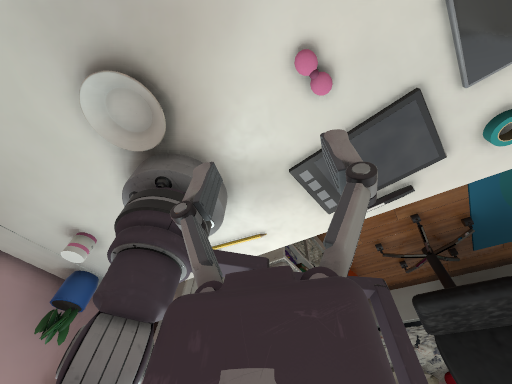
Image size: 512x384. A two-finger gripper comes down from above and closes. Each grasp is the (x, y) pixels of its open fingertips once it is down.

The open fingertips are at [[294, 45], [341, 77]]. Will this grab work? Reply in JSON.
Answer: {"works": true}

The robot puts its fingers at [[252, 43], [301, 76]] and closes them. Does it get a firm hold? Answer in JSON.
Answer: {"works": false, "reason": "finger_hits_object"}

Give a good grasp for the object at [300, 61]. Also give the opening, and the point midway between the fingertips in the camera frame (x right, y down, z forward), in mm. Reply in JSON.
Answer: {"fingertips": [[298, 85], [328, 58]], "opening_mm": 45, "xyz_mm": [70, -146, 280]}

